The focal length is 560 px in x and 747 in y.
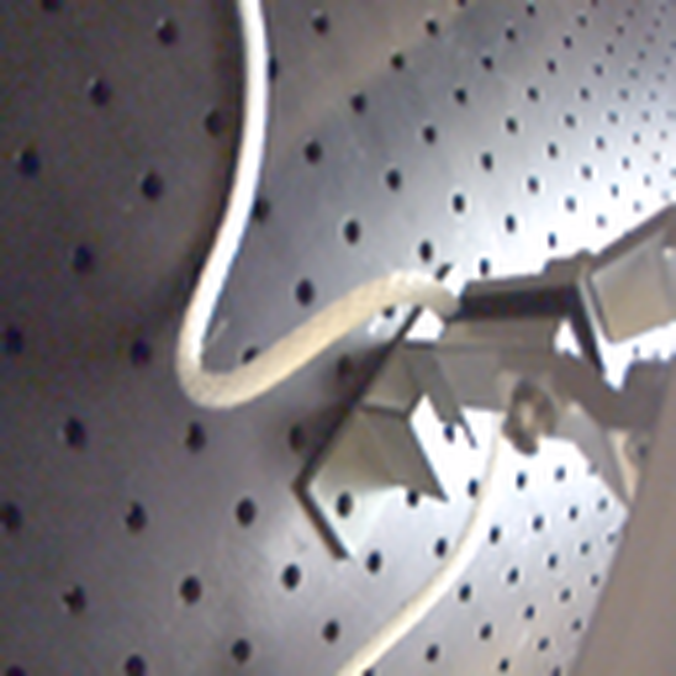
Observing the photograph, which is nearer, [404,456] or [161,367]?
[161,367]

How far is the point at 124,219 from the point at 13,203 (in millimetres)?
30

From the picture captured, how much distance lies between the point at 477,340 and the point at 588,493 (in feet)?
0.669

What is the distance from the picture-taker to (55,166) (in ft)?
0.420

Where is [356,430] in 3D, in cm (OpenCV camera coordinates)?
(0.4, 2.2, 18.3)

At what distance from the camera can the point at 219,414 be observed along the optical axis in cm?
15.8

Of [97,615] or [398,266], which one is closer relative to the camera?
[97,615]

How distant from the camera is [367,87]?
0.615ft

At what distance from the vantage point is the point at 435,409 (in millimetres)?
198

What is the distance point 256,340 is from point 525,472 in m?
0.146

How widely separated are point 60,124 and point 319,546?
0.413ft

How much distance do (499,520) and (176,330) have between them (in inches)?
6.19

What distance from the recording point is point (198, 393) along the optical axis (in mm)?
134

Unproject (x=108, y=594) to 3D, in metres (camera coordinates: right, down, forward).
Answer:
(-0.065, 0.052, 0.138)

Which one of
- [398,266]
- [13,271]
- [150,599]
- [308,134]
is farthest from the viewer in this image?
[398,266]

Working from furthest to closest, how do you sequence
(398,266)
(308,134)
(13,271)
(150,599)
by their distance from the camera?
(398,266)
(308,134)
(150,599)
(13,271)

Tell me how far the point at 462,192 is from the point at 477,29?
0.195 feet

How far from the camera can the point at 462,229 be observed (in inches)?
8.56

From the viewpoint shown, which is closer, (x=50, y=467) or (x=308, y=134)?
(x=50, y=467)

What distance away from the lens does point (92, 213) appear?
135 mm

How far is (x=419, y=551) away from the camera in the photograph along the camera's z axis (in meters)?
0.207

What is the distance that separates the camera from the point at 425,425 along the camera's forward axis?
16.8 cm

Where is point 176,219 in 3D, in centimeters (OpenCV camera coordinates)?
(-4.6, -2.6, 14.9)
